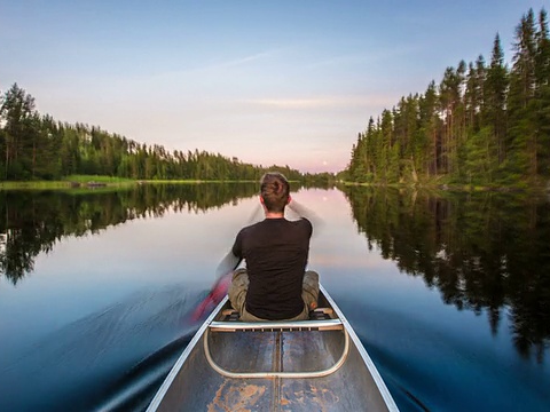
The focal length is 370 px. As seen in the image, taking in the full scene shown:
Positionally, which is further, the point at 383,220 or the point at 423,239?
the point at 383,220

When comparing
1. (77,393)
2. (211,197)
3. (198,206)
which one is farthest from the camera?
(211,197)

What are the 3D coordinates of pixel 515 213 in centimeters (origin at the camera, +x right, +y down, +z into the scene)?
(1459, 45, 2222)

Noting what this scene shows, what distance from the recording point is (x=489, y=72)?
179ft

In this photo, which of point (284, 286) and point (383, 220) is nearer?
point (284, 286)

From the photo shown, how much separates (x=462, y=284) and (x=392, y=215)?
49.8ft

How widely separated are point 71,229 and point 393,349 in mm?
17280

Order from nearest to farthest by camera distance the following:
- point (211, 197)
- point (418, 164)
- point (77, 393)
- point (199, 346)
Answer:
point (199, 346)
point (77, 393)
point (211, 197)
point (418, 164)

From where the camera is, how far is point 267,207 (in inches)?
159

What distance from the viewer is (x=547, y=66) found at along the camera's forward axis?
44125mm

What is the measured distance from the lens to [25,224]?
62.7ft

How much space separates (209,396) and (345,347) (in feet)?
4.71

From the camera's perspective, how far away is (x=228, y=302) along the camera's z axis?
5421mm

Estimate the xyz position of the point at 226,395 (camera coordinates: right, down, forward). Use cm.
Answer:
(-46, 180, 350)

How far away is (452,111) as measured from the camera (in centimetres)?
6526

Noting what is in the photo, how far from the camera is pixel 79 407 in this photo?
14.0 ft

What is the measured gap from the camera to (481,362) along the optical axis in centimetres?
530

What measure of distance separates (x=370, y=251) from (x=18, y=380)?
1115 cm

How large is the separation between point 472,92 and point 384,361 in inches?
2578

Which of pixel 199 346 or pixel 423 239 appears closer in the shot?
pixel 199 346

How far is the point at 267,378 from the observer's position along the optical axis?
11.9 feet

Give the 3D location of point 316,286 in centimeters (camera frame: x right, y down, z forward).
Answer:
(56, 108, 493)

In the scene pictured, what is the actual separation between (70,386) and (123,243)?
11.3 meters
